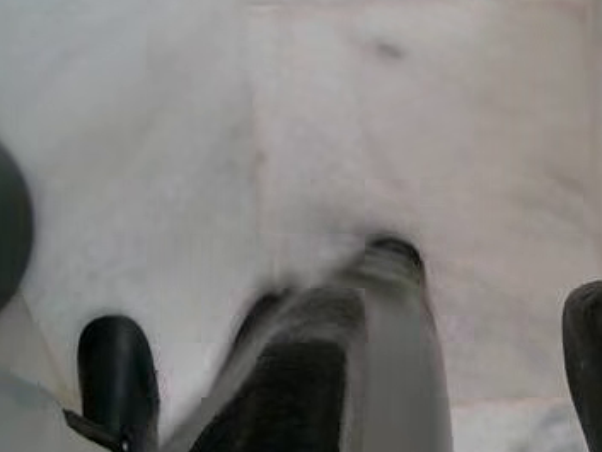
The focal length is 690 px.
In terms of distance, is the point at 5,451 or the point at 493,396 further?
the point at 493,396

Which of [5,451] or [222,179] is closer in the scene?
[5,451]

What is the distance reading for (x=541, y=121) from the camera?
0.640 m

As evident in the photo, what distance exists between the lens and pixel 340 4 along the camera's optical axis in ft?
2.134

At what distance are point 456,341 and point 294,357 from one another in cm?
58.2

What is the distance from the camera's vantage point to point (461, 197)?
2.115 ft

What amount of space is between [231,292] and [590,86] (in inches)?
15.37

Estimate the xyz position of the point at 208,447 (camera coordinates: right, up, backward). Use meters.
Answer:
(-0.009, -0.021, -0.064)

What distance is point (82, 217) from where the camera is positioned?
0.691 meters

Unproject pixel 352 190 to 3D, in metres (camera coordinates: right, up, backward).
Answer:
(0.047, 0.033, -0.648)

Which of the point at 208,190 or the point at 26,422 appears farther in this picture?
the point at 208,190

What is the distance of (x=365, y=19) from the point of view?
648mm

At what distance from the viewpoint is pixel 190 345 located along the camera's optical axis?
67.4cm

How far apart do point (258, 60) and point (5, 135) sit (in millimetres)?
258

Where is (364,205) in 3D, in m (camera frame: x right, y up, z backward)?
(0.058, 0.019, -0.646)

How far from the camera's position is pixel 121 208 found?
68.4 centimetres

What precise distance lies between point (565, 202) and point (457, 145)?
0.115 m

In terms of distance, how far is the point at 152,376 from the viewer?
0.674 metres

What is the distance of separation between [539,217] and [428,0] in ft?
0.744

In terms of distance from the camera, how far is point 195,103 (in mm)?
672

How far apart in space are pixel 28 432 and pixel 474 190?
1.382ft
